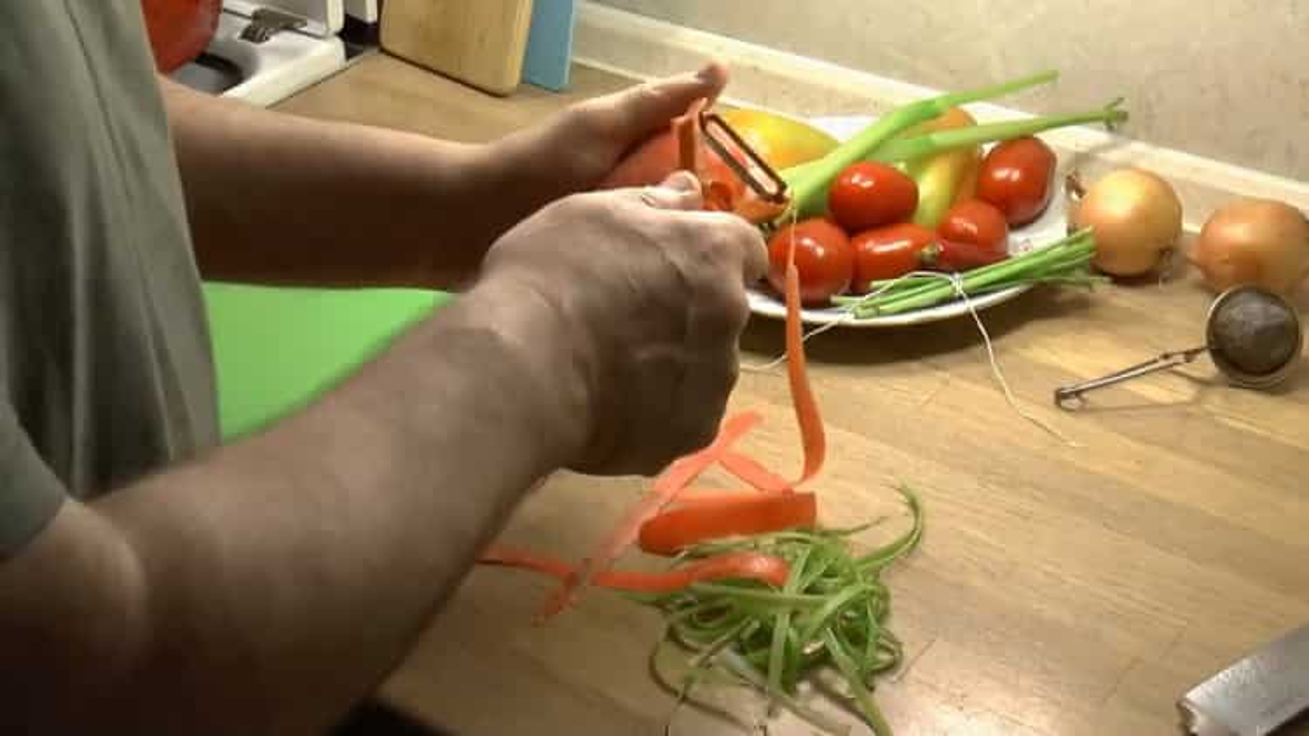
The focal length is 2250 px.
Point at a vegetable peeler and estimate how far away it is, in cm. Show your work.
Position in the image: (751, 164)
Opposite edges: (700, 112), (784, 203)
Span in pixels = √((784 − 700)² + (203 − 112)²) = 124 px
Physical span ≈ 7.3 cm
Distance = focal length × physical span / span in pixels = 2250 × 7.3 / 124 = 132.5 cm
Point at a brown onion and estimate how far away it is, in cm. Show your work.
Position in the image: (1130, 220)
Opposite edges: (1114, 171), (1147, 272)
Span in pixels = √((1147 − 1114)² + (272 − 171)²) = 106 px
Physical span ≈ 7.4 cm
Distance = focal length × physical span / span in pixels = 2250 × 7.4 / 106 = 157.1 cm
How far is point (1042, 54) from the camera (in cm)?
170.7
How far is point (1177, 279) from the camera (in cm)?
159.1
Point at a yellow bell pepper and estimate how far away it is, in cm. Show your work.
Position in the image: (943, 170)
Opposite edges: (931, 227), (959, 109)
Span in pixels = √((959 − 931)² + (227 − 109)²) = 121 px
Physical span ≈ 8.8 cm
Distance = focal length × physical span / span in pixels = 2250 × 8.8 / 121 = 163.6 cm
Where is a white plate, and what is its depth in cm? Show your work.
Position in the image: (936, 313)
Opposite edges: (747, 292), (1065, 232)
Span in pixels = √((1065 − 747)² + (292 − 232)²) = 324 px
Physical span ≈ 23.1 cm
Distance = focal length × physical span / span in pixels = 2250 × 23.1 / 324 = 160.4 cm
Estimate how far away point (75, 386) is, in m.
1.052
